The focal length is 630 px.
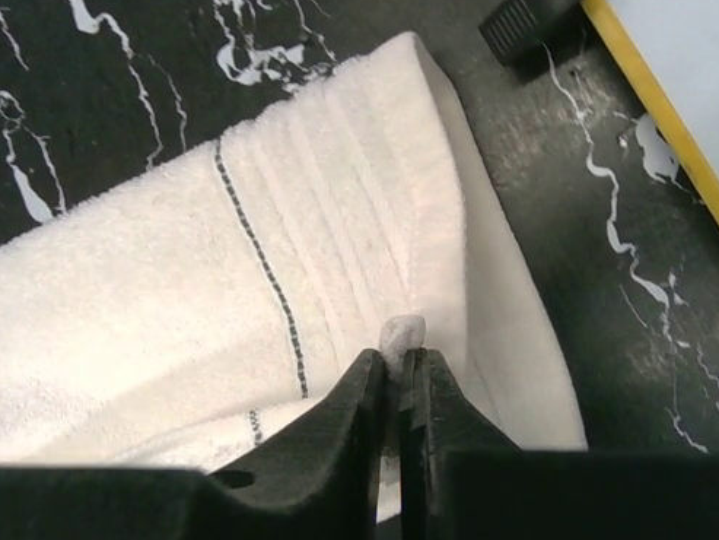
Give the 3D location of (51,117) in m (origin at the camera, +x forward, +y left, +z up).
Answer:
(0.248, 0.112, 0.056)

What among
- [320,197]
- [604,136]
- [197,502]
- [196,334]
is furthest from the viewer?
[196,334]

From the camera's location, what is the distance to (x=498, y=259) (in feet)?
0.633

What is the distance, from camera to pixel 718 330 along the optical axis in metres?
0.179

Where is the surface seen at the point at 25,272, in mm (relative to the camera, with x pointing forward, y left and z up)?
(253, 125, -1)

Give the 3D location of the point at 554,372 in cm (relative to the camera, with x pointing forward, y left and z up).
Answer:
(19.3, -6.2, -3.2)

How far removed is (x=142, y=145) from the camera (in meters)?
0.237

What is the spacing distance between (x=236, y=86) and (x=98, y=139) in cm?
5.9

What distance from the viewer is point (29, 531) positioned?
0.033 m

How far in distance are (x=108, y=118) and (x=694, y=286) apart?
0.682ft

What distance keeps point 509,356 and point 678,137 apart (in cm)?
8.1

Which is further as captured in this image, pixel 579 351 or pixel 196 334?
pixel 196 334

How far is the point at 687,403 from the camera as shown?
184 mm

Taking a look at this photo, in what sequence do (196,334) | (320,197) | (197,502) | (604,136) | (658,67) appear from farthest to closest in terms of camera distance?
(196,334), (320,197), (604,136), (658,67), (197,502)

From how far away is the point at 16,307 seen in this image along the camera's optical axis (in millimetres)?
257

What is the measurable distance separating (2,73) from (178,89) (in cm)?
7.5

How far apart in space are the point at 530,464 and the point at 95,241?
0.232m

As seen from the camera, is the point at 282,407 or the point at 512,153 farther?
the point at 282,407

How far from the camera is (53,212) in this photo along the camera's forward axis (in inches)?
9.97

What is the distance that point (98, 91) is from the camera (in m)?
0.240

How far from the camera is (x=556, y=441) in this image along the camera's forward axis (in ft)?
0.630

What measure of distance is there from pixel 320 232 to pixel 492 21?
83 mm
